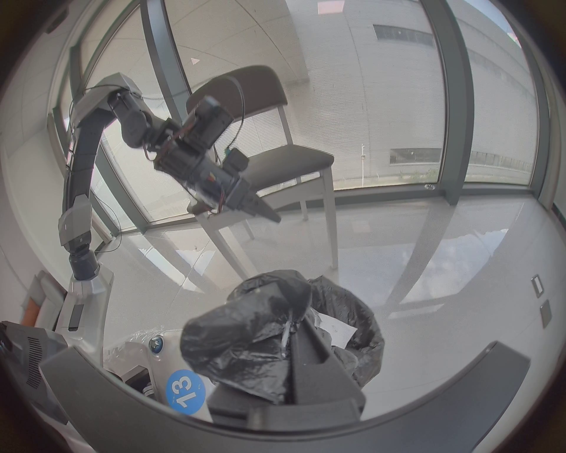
Operator: In this photo, does point (349, 258) lie less than 41 centimetres from the point the shot was taken from?
Robot: No
Operator: Please tell me the depth of point (300, 232) as seen from the camera. Tell me briefly.
Robot: The depth of point (300, 232) is 81.5 centimetres.
Operator: Could you estimate how far point (179, 291) is from the camera? Tell me briefly.
Robot: The range from the camera to point (179, 291) is 71.0 centimetres.
